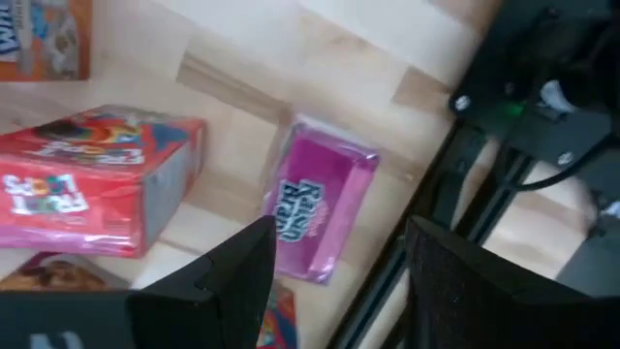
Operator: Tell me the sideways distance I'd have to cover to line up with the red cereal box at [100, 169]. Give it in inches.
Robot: It's 3.9 inches left.
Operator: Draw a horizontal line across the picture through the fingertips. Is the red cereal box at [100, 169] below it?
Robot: No.
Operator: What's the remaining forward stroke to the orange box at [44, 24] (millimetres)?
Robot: About 92 millimetres.
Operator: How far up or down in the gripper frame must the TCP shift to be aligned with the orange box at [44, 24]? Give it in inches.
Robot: It's 2.9 inches up in the gripper's frame.
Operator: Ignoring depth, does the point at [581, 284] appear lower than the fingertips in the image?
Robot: Yes.
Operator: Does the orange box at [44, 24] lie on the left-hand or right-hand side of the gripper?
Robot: It's left for the orange box at [44, 24].
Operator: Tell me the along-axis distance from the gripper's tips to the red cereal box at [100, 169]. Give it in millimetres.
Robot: The red cereal box at [100, 169]: 25 millimetres.
